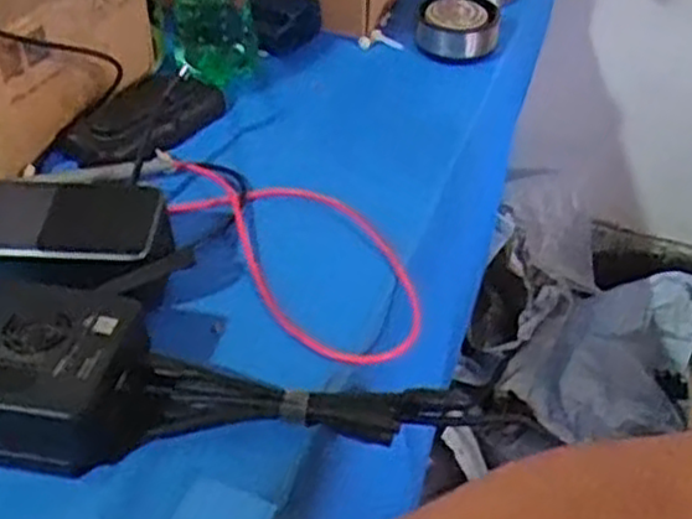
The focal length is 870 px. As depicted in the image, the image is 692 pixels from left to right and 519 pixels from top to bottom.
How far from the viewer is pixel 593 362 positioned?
3.380ft

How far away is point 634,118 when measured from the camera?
1.032m

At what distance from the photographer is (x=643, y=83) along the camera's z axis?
0.964 meters

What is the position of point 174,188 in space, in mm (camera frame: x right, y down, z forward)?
(-110, -46, 574)

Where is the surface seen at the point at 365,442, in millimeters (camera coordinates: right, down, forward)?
(10, 92, 448)

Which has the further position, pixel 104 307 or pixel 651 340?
pixel 651 340

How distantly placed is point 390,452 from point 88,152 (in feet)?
0.959

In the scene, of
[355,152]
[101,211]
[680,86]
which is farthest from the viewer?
[680,86]

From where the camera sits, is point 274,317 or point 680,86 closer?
point 274,317

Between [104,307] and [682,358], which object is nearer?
[104,307]

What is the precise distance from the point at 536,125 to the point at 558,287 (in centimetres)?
22.7

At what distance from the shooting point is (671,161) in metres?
1.101

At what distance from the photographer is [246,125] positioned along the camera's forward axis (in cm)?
64.1

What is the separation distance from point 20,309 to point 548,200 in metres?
0.674

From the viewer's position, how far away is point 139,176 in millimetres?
561

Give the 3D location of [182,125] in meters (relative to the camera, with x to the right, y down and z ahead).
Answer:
(-0.111, -0.092, 0.608)

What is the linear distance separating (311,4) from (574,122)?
491mm

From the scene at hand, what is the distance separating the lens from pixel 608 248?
1.055 metres

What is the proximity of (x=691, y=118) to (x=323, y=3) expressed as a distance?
1.755 feet

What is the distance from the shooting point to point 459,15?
0.697 metres

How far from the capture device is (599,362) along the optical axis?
103.2cm

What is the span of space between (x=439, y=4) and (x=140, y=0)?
0.238 metres

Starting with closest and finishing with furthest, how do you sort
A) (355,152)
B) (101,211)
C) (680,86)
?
(101,211) → (355,152) → (680,86)
